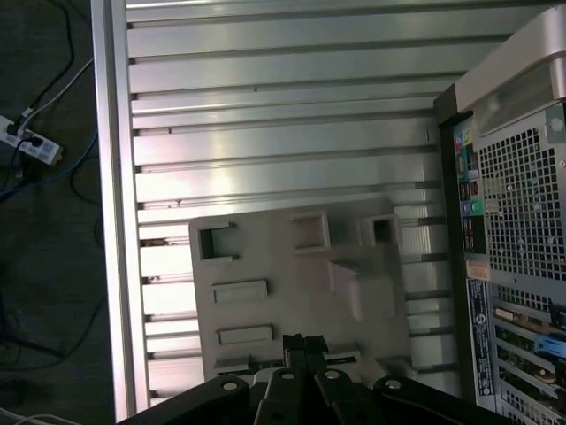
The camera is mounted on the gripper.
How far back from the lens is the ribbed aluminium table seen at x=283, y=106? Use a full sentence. In camera coordinates, the ribbed aluminium table seen at x=283, y=106 has a depth of 38.0 centimeters.
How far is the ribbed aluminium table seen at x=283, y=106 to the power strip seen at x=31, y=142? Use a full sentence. Between the ribbed aluminium table seen at x=283, y=106 and the power strip seen at x=31, y=142, the distance is 114.7 centimeters.
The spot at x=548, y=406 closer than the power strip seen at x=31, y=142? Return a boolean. True
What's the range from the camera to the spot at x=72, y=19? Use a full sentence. From the lens, the spot at x=72, y=19 is about 121.9 centimeters away.
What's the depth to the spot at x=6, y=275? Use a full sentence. Relative to the camera, the spot at x=6, y=275 sits at a depth of 116.8 centimeters.
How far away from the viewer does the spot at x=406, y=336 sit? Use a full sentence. The spot at x=406, y=336 appears at a camera distance of 36.8 centimeters.
